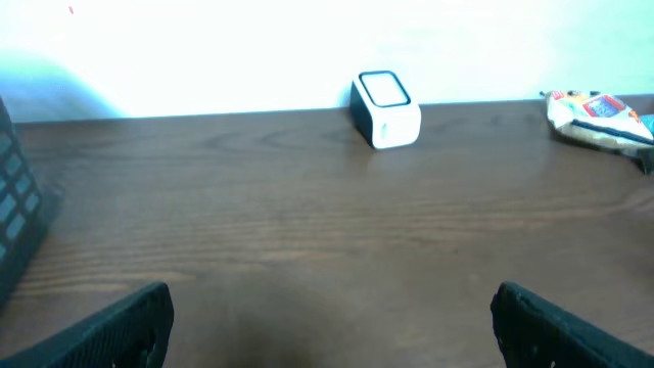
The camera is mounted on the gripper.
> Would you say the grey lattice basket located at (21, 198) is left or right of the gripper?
Left
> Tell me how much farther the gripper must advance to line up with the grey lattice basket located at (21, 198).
8.2 inches
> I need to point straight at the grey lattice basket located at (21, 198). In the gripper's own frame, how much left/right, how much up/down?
11.7 inches left, then 3.1 inches down
